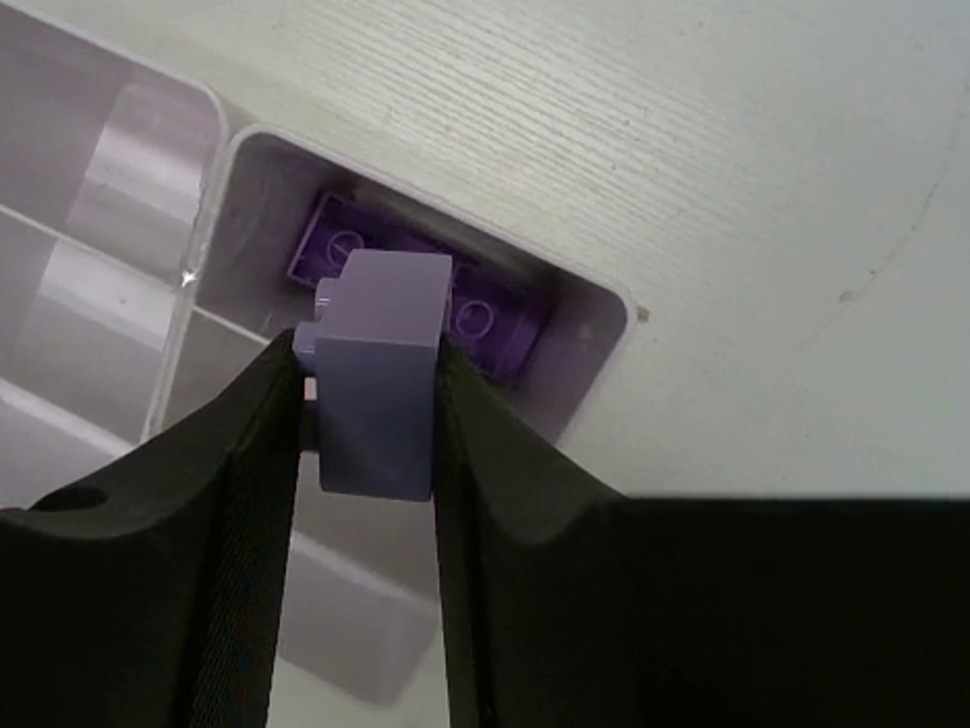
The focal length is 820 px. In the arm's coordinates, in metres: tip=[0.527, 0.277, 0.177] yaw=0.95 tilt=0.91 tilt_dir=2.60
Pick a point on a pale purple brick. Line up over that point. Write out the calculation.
Pale purple brick: at (378, 355)
Where the gripper would land: (368, 353)
Error right in the image ≈ 0.005 m
Error up in the image ≈ 0.002 m
Image right, in the arm's axes = (cos(yaw), sin(yaw)) = (cos(0.95), sin(0.95)) = (0.582, 0.813)
Image up, in the arm's axes = (-sin(yaw), cos(yaw)) = (-0.813, 0.582)
Move = error right * image right + error up * image up = 0.005 * (0.582, 0.813) + 0.002 * (-0.813, 0.582) = (0.001, 0.005) m
New position = tip + move = (0.527, 0.277) + (0.001, 0.005) = (0.528, 0.282) m
Distance to move = sqrt(0.001^2 + 0.005^2) = 0.005 m
Already lined up (within 0.02 m)? 0.005 < 0.02, so yes
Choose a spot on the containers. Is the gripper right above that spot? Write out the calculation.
Containers: at (30, 166)
Where the gripper would land: (368, 353)
Error right in the image ≈ -0.132 m
Error up in the image ≈ 0.051 m
Image right, in the arm's axes = (cos(yaw), sin(yaw)) = (cos(0.95), sin(0.95)) = (0.582, 0.813)
Image up, in the arm's axes = (-sin(yaw), cos(yaw)) = (-0.813, 0.582)
Move = error right * image right + error up * image up = -0.132 * (0.582, 0.813) + 0.051 * (-0.813, 0.582) = (-0.118, -0.078) m
New position = tip + move = (0.527, 0.277) + (-0.118, -0.078) = (0.409, 0.199) m
Distance to move = sqrt((-0.118)^2 + (-0.078)^2) = 0.141 m
Lined up (within 0.02 m)? 0.141 >= 0.02, so no
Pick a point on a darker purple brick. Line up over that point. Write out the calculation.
Darker purple brick: at (490, 326)
Where the gripper would land: (368, 353)
Error right in the image ≈ 0.023 m
Error up in the image ≈ -0.001 m
Image right, in the arm's axes = (cos(yaw), sin(yaw)) = (cos(0.95), sin(0.95)) = (0.582, 0.813)
Image up, in the arm's axes = (-sin(yaw), cos(yaw)) = (-0.813, 0.582)
Move = error right * image right + error up * image up = 0.023 * (0.582, 0.813) + (-0.001) * (-0.813, 0.582) = (0.014, 0.018) m
New position = tip + move = (0.527, 0.277) + (0.014, 0.018) = (0.541, 0.295) m
Distance to move = sqrt(0.014^2 + 0.018^2) = 0.023 m
Already lined up (within 0.02 m)? 0.023 >= 0.02, so no
